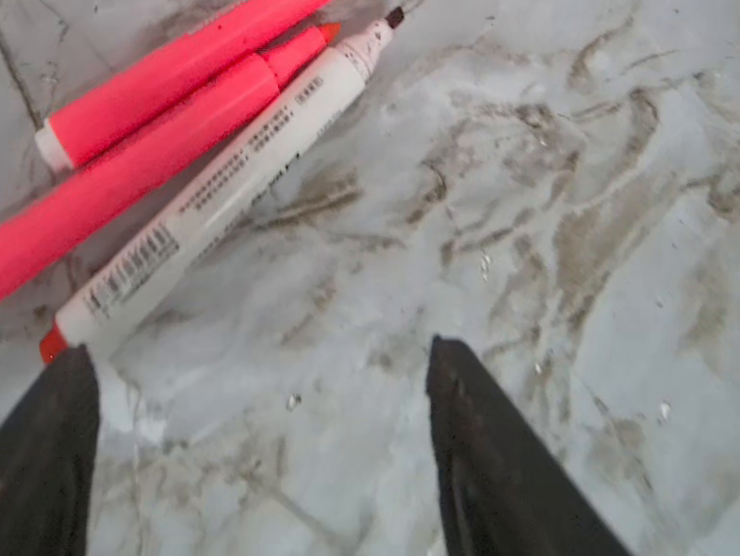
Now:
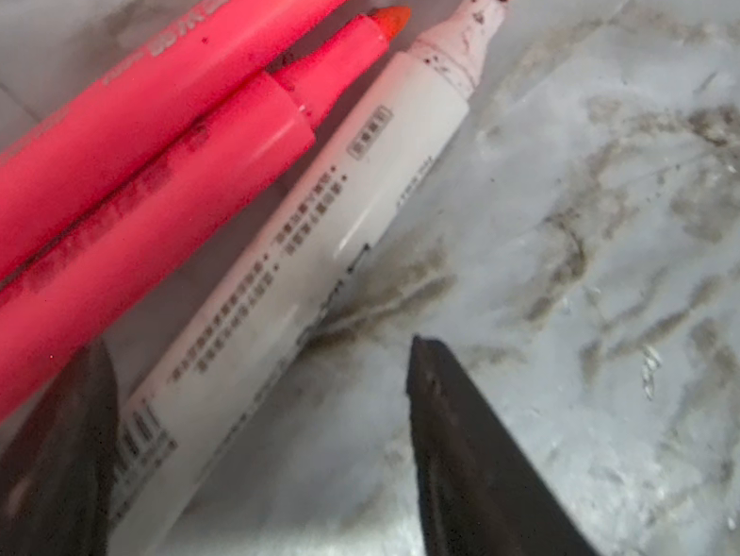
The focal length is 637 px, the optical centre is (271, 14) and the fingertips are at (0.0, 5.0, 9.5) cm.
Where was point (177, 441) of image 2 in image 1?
[180, 246]
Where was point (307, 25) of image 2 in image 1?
[278, 29]
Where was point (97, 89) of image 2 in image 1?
[151, 56]
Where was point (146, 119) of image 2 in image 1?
[183, 72]
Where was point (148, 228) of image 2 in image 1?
[177, 129]
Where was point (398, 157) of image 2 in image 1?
[324, 107]
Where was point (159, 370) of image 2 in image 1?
[171, 206]
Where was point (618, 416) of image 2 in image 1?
[465, 290]
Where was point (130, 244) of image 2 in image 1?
[166, 138]
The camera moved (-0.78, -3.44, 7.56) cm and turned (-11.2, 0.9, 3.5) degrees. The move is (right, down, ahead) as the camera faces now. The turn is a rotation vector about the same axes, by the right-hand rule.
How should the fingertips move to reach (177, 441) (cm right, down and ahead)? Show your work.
Same point in image 1: (180, 246)
Lens distortion: small
With the camera's turn undone = (180, 246) rotated by (11.2, -0.9, -3.5) degrees = (185, 118)
Parallax in y = 118 - 441 = -323 px
Pixels from centre = 118 - 14 = 104 px
Depth = (focal length * move down - pixels from centre * move ahead) / parallax = (637 * (-3.44) - 104 * 7.56) / (-323) = (-2191.28 - 786.24) / (-323) = -2977.52 / (-323) = 9.2 cm
Right of the camera ~ -1.4 cm
Down from the camera ~ 5.8 cm
Offset = (right, down, depth) - fingertips = (-1.4, 5.8, 9.2) - (0.0, 5.0, 9.5) = (-1.4, 0.8, -0.3) cm
Is that point where the fingertips would close? yes
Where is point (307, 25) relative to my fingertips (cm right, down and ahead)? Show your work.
Same point in image 1: (278, 29)
Lens distortion: small
With the camera's turn undone = (278, 29) rotated by (11.2, -0.9, -3.5) degrees = (265, -97)
Parallax in y = -97 - 25 = -122 px
Pixels from centre = -97 - 14 = -111 px
Depth = (focal length * move down - pixels from centre * move ahead) / parallax = (637 * (-3.44) - (-111) * 7.56) / (-122) = (-2191.28 - (-839.16)) / (-122) = -1352.12 / (-122) = 11.1 cm
Right of the camera = (x - centre x) * depth / focal length = (307 - 271) * 11.1 / 637 = 0.6 cm
Down from the camera = (y - centre y) * depth / focal length = (25 - 14) * 11.1 / 637 = 0.2 cm
Offset = (right, down, depth) - fingertips = (0.6, 0.2, 11.1) - (0.0, 5.0, 9.5) = (0.6, -4.8, 1.6) cm
Is that point where the fingertips would close? no
